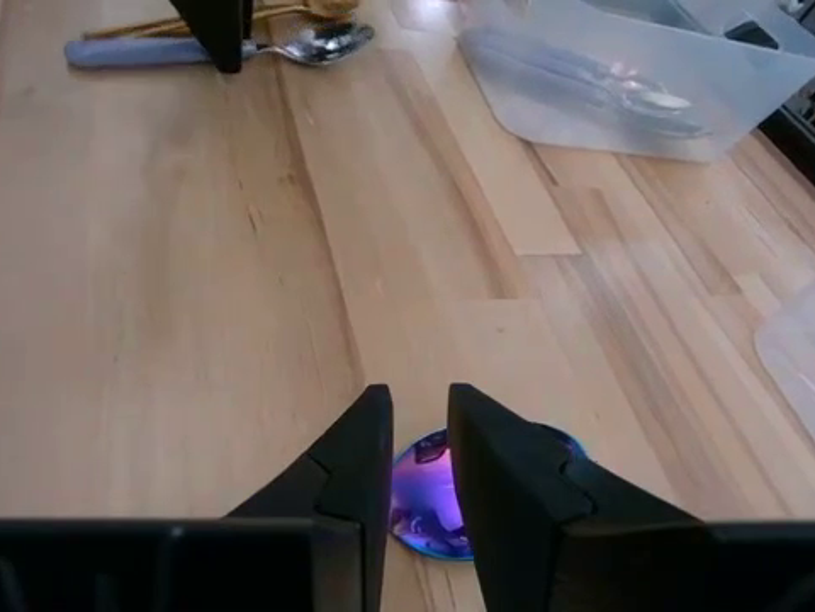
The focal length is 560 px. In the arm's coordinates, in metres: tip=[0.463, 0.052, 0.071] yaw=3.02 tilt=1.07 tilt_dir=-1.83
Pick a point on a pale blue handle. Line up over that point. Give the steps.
Pale blue handle: pixel (116, 51)
Where the gripper would land: (344, 531)
Offset right in the picture: about -0.127 m
Offset up in the picture: about 0.212 m
Picture right, in the arm's axes = (cos(yaw), sin(yaw)) = (cos(3.02), sin(3.02)) = (-0.993, 0.121)
Picture up, in the arm's axes = (-sin(yaw), cos(yaw)) = (-0.121, -0.993)
Move = offset right * picture right + offset up * picture up = -0.127 * (-0.993, 0.121) + 0.212 * (-0.121, -0.993) = (0.100, -0.226) m
New position = tip + move = (0.463, 0.052) + (0.100, -0.226) = (0.563, -0.174) m
Distance to move = sqrt(0.100^2 + (-0.226)^2) = 0.247 m
Already lined up (within 0.02 m)? 0.247 >= 0.02, so no
